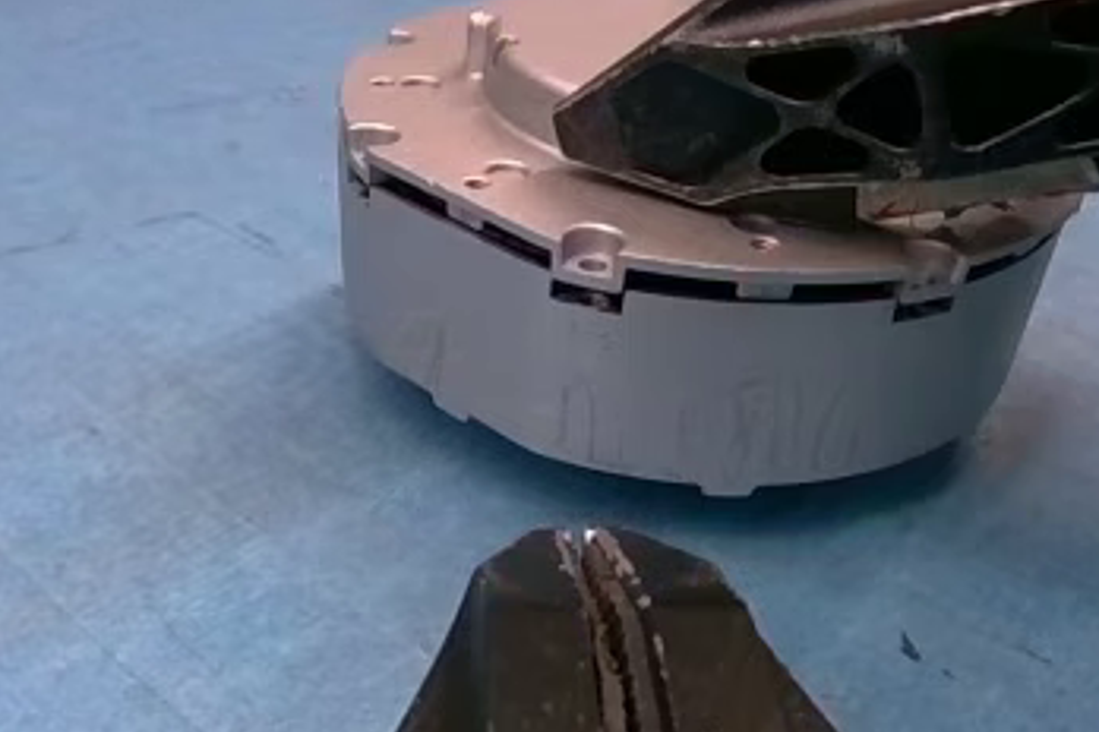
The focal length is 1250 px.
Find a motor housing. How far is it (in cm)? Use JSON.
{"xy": [677, 354], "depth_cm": 13.9}
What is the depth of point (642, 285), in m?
0.14
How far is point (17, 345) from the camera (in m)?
0.19
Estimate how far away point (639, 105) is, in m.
0.13
